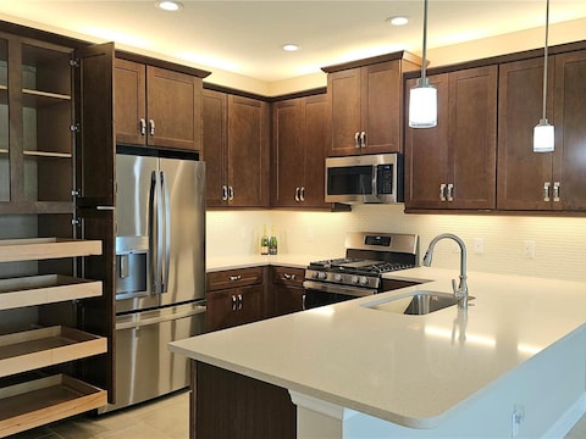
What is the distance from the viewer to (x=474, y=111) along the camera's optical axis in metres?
3.52

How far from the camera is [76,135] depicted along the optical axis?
11.2ft

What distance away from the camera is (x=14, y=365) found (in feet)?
9.54

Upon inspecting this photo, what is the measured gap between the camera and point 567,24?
133 inches

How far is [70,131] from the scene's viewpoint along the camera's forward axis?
3410 millimetres

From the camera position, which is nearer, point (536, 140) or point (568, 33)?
point (536, 140)

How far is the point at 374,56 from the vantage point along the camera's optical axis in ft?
13.3

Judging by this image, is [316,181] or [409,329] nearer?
[409,329]

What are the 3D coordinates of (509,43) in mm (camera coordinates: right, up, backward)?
(1532, 1247, -3654)

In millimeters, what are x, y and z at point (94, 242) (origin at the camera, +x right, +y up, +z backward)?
(-1185, -136, -3230)

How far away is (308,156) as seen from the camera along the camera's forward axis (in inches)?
184

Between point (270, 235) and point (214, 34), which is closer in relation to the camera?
point (214, 34)

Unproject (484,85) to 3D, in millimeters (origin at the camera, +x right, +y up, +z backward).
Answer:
(1276, 893, -3462)

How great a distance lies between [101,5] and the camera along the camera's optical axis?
3358 mm

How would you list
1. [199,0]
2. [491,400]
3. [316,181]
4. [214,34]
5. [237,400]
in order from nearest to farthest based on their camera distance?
[237,400] → [491,400] → [199,0] → [214,34] → [316,181]

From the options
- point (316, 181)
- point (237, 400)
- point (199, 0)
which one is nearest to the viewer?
point (237, 400)

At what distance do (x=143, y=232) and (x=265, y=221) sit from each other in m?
1.83

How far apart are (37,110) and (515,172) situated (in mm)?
3138

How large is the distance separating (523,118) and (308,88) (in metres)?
2.22

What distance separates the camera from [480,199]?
3490 mm

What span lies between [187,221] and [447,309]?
2.09 meters

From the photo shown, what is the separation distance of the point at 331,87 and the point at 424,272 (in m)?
1.69

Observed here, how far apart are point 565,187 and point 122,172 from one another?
2.79m
